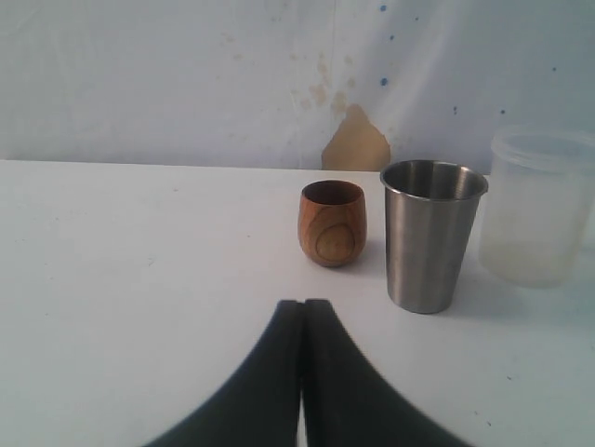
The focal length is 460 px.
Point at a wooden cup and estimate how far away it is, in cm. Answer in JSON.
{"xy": [331, 225], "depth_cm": 46.0}
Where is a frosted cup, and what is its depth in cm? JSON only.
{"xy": [542, 179], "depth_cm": 41.5}
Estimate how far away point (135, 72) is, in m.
0.754
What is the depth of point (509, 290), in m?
0.460
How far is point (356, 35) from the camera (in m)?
0.690
